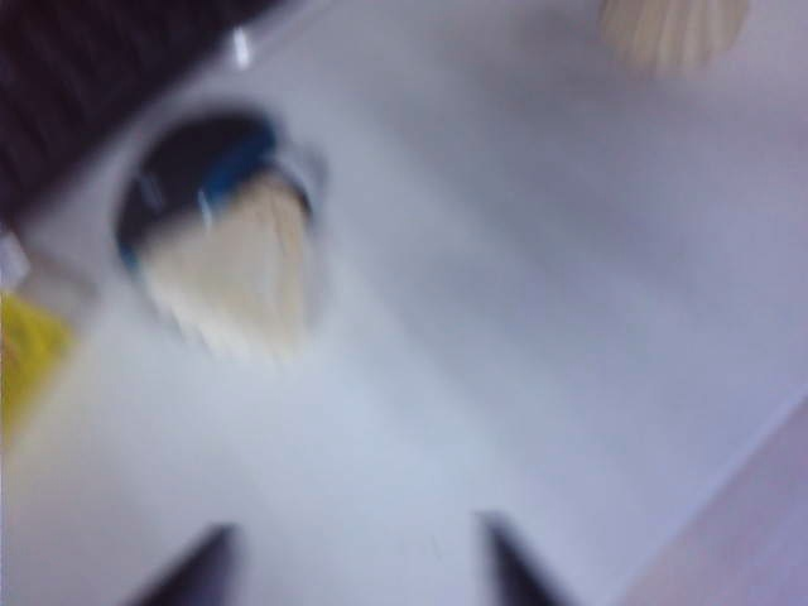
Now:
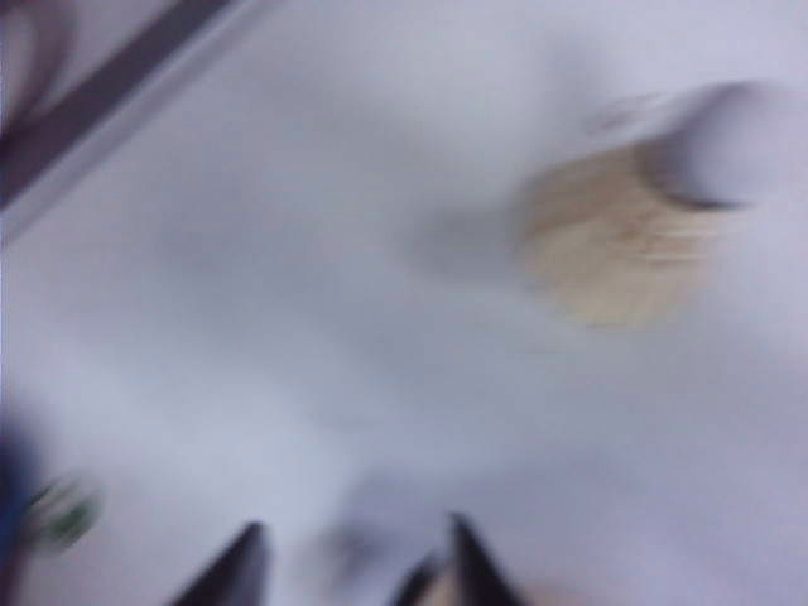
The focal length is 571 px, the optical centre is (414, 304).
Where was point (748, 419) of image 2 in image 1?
[766, 138]
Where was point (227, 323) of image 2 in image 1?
[388, 87]
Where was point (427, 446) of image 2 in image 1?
[502, 150]
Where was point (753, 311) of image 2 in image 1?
[782, 69]
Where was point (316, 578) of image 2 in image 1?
[419, 217]
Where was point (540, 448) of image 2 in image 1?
[584, 153]
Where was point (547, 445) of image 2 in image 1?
[589, 151]
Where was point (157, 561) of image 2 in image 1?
[331, 201]
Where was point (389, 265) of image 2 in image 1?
[493, 53]
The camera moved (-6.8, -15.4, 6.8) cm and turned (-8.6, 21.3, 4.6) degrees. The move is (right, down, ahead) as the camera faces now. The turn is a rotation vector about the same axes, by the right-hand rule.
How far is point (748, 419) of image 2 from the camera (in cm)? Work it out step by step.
In image 1: (766, 138)
Lens distortion: small
Corrected for the turn = (766, 138) rotated by (8.6, -21.3, -4.6) degrees = (513, 52)
Disparity in y = 52 - 419 = -367 px
Pixels from centre = 52 - 304 = -252 px
Depth = (focal length × move down - pixels from centre × move ahead) / disparity = (571 × (-15.4) - (-252) × 6.8) / (-367) = (-8793.4 - (-1713.6)) / (-367) = -7079.8 / (-367) = 19.3 cm
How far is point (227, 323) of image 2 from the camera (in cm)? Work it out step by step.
In image 1: (388, 87)
Lens distortion: small
Corrected for the turn = (388, 87) rotated by (8.6, -21.3, -4.6) degrees = (124, -35)
Disparity in y = -35 - 323 = -358 px
Pixels from centre = -35 - 304 = -339 px
Depth = (focal length × move down - pixels from centre × move ahead) / disparity = (571 × (-15.4) - (-339) × 6.8) / (-358) = (-8793.4 - (-2305.2)) / (-358) = -6488.2 / (-358) = 18.1 cm
